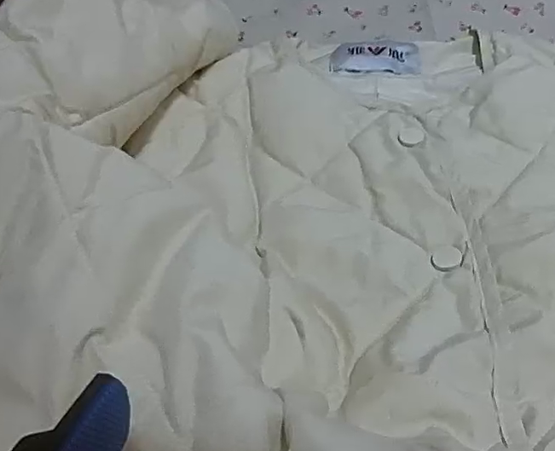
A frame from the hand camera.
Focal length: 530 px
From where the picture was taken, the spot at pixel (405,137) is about 12 in away.
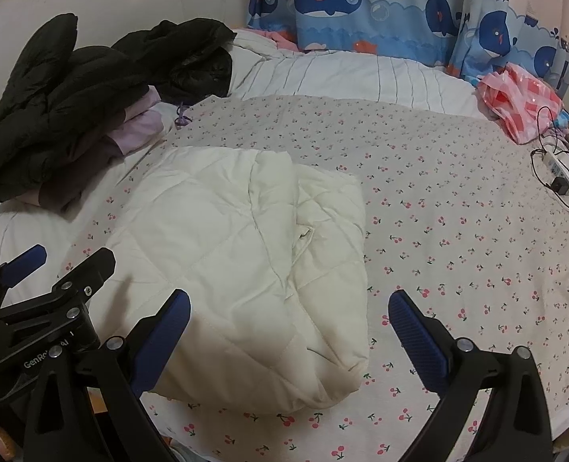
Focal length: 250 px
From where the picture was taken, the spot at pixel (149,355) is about 3 in away.
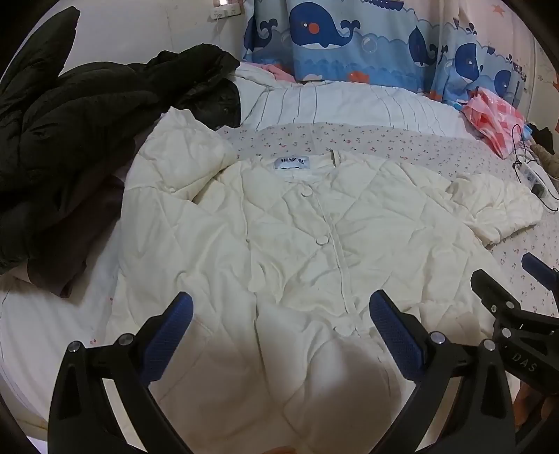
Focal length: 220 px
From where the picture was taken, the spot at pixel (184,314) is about 4 in away.
